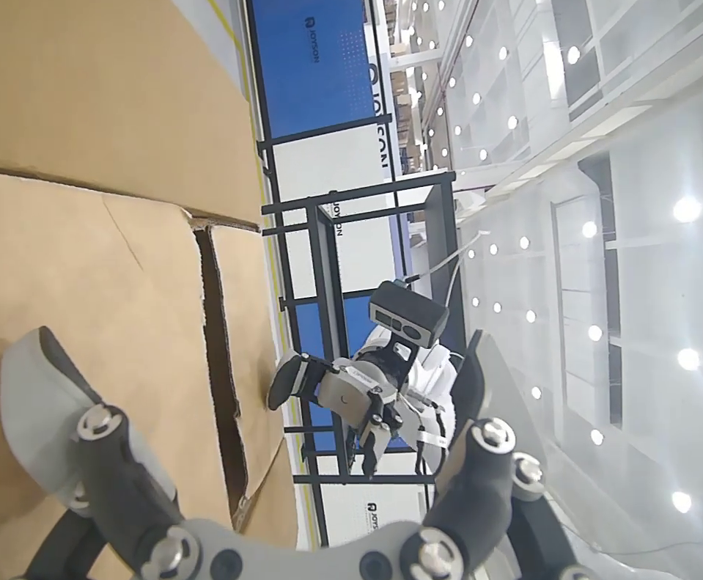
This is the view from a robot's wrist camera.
Q1. Estimate how far from the lens the spot at (450, 522) is. Give it in centimeters. Format: JSON
A1. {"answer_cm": 6.3}

Q2. camera distance: the spot at (67, 215) less than the spot at (370, 364)? Format: JSON
A2. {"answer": true}

Q3. Could you estimate how far the spot at (429, 100) is from the camera (centimeters)? Format: JSON
A3. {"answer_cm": 536.5}

Q4. How far into the scene is the spot at (352, 53), counting from the camera (centimeters)? Format: JSON
A4. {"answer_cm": 304.8}

Q5. What's the range from the camera to the spot at (106, 326) (centimeters)? Format: JSON
A5. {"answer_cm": 11.9}

Q6. Along the viewing direction, how far away is the spot at (357, 344) (centimeters)? Format: JSON
A6. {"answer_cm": 318.3}

